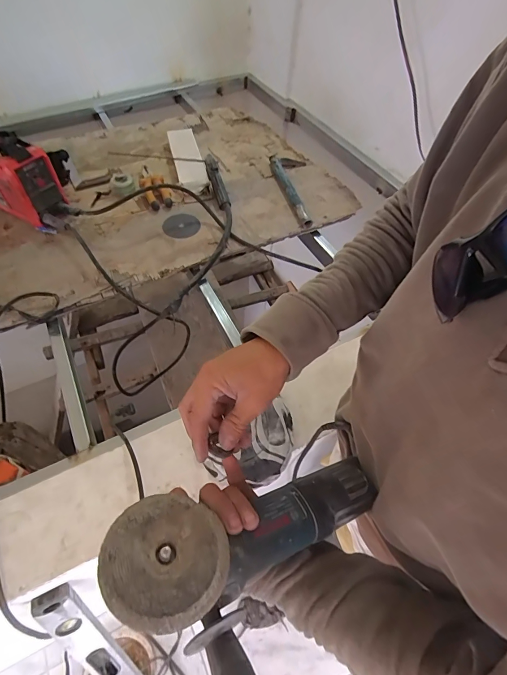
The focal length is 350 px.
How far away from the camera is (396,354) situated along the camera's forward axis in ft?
1.038

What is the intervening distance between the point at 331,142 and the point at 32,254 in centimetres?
93.0

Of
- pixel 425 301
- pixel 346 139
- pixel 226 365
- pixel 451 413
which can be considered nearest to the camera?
pixel 451 413

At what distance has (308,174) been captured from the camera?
1.004 meters

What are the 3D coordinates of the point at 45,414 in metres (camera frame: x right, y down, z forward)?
(-1.305, 0.485, 2.096)

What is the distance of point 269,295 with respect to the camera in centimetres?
173.8

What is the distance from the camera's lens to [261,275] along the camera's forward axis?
1807mm

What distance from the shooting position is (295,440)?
57.1 centimetres

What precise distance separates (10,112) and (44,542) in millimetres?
1263

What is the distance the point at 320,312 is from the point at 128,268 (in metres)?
0.544

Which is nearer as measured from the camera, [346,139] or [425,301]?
[425,301]

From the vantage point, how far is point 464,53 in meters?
0.823

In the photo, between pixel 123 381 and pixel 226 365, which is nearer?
pixel 226 365

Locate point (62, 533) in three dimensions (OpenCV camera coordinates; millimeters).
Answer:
(-279, 285, 483)

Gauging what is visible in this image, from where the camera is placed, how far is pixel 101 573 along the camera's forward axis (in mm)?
238

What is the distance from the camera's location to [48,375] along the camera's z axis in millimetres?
1915

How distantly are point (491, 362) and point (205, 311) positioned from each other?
148.7cm

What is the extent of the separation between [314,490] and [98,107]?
129.3cm

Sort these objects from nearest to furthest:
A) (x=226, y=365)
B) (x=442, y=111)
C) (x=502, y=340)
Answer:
(x=502, y=340) < (x=226, y=365) < (x=442, y=111)

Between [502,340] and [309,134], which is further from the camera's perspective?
[309,134]

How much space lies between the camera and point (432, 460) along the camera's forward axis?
24.8cm

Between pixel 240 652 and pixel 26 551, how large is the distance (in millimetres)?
385

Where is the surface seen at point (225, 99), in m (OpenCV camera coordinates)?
(-0.105, -0.871, 1.285)
